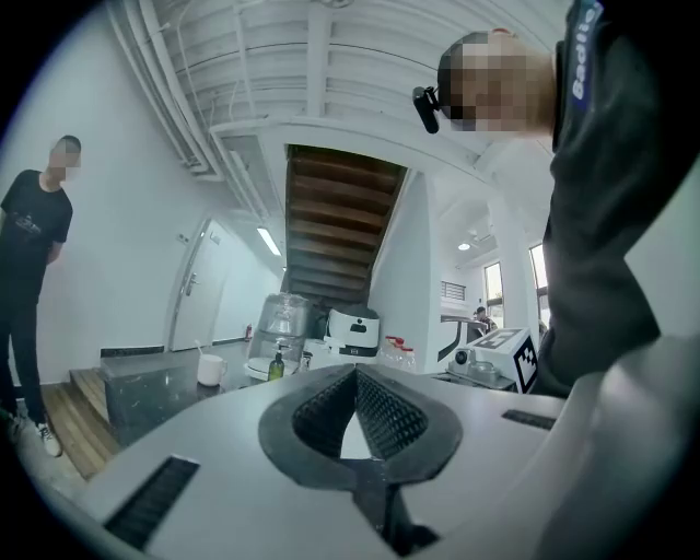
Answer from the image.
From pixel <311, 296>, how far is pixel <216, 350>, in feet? Straight line: 6.7 ft.
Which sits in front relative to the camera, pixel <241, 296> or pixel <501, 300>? Pixel <241, 296> sits closer.
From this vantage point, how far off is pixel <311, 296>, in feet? 8.9 ft.
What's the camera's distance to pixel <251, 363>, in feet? Looks like 3.8 ft.
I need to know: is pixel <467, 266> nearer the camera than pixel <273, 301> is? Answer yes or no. no
